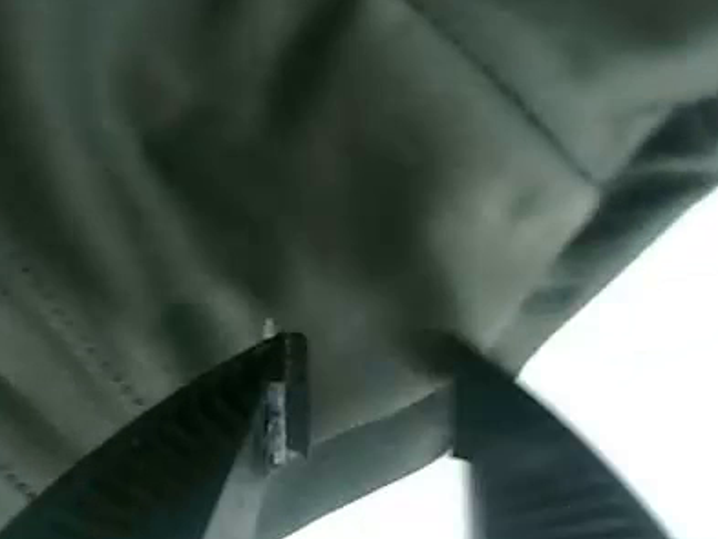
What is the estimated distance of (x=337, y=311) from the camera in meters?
0.132

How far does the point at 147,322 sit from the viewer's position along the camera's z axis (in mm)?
131

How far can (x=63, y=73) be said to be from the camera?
0.379 feet

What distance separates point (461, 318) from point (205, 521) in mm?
55

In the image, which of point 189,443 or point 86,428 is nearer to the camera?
point 189,443

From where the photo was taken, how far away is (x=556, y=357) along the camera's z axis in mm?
154

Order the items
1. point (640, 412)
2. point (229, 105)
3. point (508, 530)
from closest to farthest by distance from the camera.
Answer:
point (508, 530) → point (229, 105) → point (640, 412)

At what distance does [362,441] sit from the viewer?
14.2 cm

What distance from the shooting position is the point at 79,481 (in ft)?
0.307

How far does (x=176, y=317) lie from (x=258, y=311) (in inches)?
0.52

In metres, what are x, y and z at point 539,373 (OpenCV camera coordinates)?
(0.033, 0.019, 0.155)

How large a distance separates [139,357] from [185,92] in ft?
0.141

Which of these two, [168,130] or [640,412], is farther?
[640,412]

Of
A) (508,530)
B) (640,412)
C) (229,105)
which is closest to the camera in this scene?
(508,530)

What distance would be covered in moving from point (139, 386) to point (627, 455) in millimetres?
94

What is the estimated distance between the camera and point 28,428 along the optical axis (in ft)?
0.433

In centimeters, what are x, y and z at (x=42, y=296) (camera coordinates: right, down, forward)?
(-4.9, 0.4, 12.6)

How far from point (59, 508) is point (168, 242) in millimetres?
49

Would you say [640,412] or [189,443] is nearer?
[189,443]

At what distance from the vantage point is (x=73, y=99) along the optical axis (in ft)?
0.384

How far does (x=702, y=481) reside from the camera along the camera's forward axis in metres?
0.171

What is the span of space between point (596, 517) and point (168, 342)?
71 millimetres

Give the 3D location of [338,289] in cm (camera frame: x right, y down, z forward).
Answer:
(-0.3, 0.3, 13.1)
